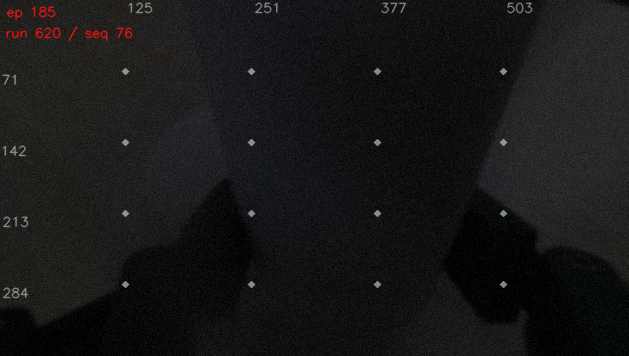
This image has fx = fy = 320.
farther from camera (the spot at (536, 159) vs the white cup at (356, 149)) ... the spot at (536, 159)
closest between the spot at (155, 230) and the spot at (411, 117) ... the spot at (411, 117)
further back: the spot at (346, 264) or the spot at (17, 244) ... the spot at (17, 244)
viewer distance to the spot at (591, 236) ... 15.0 cm
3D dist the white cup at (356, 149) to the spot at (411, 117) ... 0.9 cm
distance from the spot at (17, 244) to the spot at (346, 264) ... 13.6 cm
